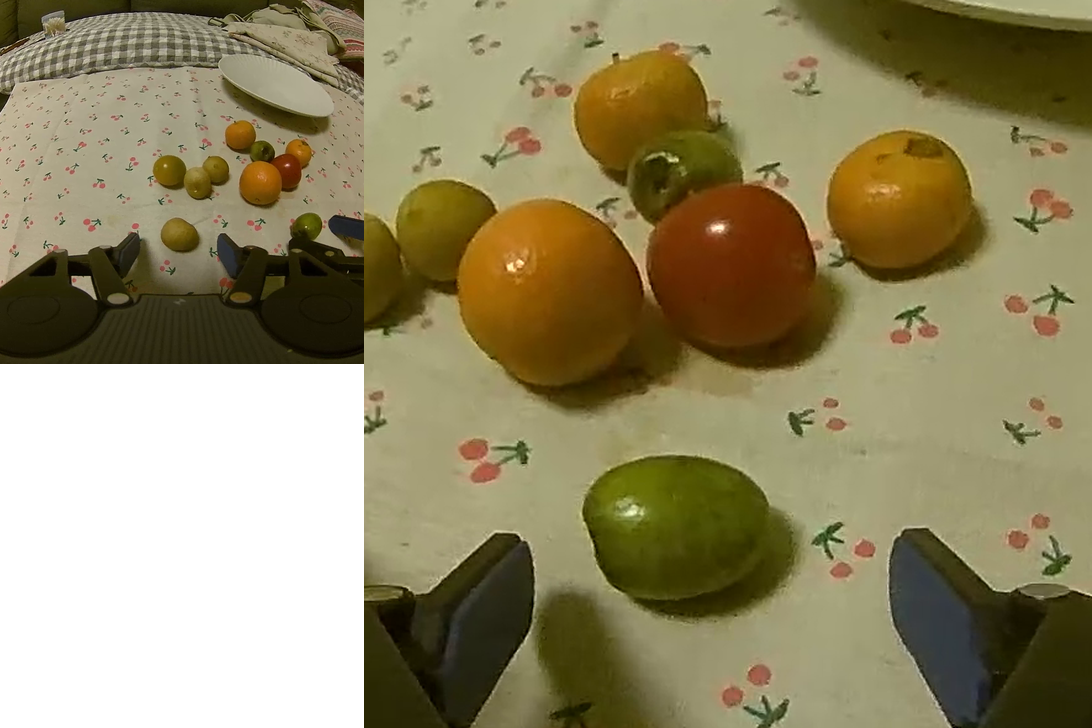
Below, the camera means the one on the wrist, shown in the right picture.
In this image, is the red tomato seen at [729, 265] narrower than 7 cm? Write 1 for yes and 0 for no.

1

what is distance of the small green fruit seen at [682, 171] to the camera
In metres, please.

0.217 m.

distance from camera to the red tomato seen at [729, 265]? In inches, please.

7.7 in.

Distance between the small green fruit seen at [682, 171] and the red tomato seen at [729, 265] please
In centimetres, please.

3.4 cm.

